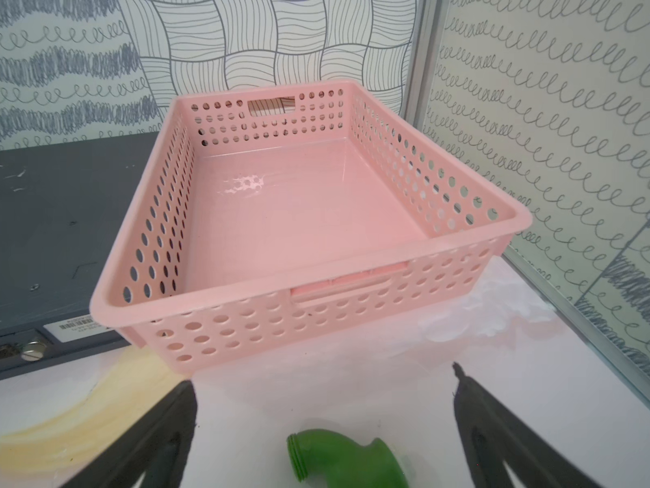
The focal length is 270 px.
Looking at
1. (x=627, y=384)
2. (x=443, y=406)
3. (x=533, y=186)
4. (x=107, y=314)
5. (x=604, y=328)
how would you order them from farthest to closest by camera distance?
(x=533, y=186)
(x=604, y=328)
(x=627, y=384)
(x=443, y=406)
(x=107, y=314)

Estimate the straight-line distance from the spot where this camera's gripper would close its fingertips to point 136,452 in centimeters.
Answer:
5.4

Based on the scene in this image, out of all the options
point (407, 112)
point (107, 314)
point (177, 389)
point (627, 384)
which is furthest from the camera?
point (407, 112)

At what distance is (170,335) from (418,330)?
17.3 centimetres

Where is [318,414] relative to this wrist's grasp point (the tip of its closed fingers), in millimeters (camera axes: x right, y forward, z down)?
(-4, 78, 51)

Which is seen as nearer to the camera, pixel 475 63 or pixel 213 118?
pixel 475 63

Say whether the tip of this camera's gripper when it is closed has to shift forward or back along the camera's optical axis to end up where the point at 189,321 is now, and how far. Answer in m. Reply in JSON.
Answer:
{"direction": "forward", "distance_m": 0.053}

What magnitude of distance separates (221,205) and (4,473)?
0.243 meters

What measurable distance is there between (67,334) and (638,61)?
42.7 centimetres

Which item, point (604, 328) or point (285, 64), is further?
point (285, 64)

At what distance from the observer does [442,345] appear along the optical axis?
20.9cm

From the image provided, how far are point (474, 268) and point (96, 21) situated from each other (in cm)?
49.7

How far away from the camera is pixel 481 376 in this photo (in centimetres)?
19.3

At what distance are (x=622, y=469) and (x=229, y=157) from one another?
1.528 feet

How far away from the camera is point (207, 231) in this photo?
29.1 cm

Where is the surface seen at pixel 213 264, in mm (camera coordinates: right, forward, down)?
(-105, 257, 18)

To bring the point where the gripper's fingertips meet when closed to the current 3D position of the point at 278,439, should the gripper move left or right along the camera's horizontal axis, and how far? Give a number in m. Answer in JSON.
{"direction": "left", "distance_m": 0.028}

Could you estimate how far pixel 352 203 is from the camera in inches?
12.79

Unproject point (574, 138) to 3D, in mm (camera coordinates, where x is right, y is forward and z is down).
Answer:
(212, 232, -83)

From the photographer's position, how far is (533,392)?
18.8 cm

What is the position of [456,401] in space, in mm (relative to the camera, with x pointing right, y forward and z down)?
(46, 96, 51)

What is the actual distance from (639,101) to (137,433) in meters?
0.323

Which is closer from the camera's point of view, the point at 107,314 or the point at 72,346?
the point at 107,314

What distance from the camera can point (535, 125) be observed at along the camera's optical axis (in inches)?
10.35

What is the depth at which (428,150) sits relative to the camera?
0.861 ft

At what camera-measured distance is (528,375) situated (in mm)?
196

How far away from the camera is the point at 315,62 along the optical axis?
15.96 inches
